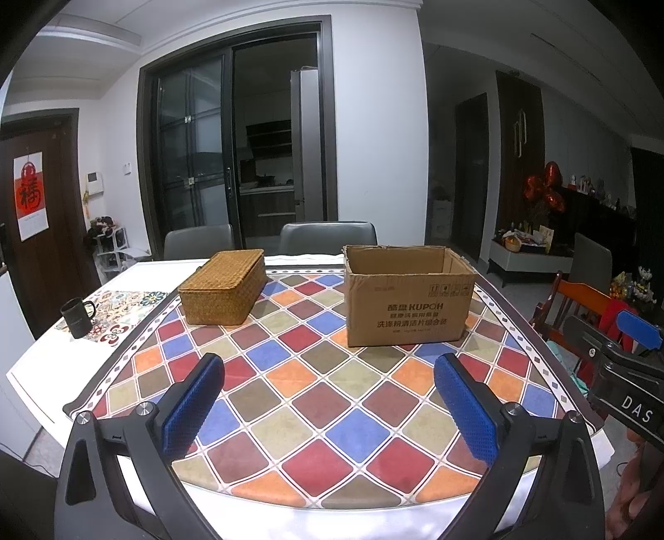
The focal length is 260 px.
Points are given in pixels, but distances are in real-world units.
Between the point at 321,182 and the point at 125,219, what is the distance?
171.9cm

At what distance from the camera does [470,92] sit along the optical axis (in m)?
2.140

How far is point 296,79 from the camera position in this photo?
55.32 inches

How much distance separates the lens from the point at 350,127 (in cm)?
134.5

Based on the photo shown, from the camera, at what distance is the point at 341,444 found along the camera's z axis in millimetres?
283

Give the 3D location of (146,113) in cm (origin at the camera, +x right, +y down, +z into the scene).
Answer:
(-144.1, -133.3, 128.8)

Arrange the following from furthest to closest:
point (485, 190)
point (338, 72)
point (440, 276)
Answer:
point (485, 190) → point (338, 72) → point (440, 276)

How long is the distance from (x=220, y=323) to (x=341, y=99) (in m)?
1.447

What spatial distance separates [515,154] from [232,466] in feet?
9.846

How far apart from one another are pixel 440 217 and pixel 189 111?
3.410m

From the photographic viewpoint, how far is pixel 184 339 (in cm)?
48.3

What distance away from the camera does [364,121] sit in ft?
4.341

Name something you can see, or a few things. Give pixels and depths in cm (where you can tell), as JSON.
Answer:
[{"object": "table", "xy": [291, 391], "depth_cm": 37.1}, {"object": "basket", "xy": [224, 291], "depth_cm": 49.9}, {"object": "mug", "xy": [77, 318]}]

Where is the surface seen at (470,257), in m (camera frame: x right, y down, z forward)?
(1.802, -0.319, 2.886)

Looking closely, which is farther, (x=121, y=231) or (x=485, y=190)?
(x=485, y=190)

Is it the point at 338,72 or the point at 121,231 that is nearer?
the point at 338,72

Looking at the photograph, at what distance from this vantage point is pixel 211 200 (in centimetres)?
169.9

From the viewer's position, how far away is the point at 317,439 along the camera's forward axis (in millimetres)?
292
